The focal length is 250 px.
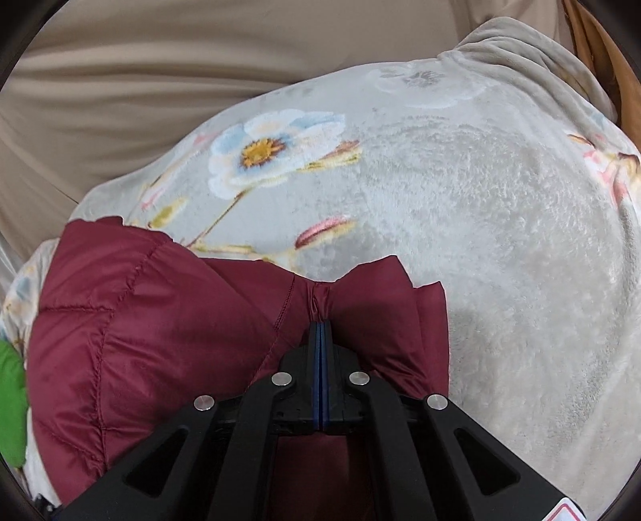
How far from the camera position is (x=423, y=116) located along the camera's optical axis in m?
0.215

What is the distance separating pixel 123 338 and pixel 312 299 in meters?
0.093

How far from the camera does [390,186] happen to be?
17.6 cm

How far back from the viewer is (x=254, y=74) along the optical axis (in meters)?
0.311

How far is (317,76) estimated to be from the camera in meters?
0.338

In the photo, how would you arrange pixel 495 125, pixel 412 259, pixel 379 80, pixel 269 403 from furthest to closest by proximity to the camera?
pixel 379 80, pixel 495 125, pixel 412 259, pixel 269 403

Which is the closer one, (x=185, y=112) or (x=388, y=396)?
(x=388, y=396)

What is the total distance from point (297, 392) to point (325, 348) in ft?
0.081

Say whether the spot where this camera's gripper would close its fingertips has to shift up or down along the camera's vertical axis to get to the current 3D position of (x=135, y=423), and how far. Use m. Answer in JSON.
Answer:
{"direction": "down", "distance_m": 0.029}

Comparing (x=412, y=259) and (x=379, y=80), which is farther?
(x=379, y=80)

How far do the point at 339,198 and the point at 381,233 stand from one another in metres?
0.051

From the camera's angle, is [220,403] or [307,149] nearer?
[220,403]

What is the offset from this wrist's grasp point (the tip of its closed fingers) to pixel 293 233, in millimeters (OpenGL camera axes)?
(-20, 61, -61)

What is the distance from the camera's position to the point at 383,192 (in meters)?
0.175

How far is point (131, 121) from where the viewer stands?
0.999 feet

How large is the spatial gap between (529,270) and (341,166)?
0.173 metres

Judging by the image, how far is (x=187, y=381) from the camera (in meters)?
0.085

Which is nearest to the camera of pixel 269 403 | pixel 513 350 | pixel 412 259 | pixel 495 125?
pixel 269 403

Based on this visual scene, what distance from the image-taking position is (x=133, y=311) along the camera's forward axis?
0.289 ft

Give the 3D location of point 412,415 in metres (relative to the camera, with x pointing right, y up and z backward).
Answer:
(0.029, -0.046, -0.062)

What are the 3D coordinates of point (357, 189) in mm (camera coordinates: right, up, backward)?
(31, 60, -188)

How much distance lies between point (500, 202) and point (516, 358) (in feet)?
0.346

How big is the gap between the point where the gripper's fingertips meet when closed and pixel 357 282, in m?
0.039

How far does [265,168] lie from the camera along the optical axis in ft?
0.794

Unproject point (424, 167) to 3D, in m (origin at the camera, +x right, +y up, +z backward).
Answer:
(0.087, 0.080, -0.177)

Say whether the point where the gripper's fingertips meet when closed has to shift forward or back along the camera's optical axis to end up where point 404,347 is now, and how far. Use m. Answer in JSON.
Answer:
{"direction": "back", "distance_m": 0.041}

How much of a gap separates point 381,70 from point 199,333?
1.387 ft
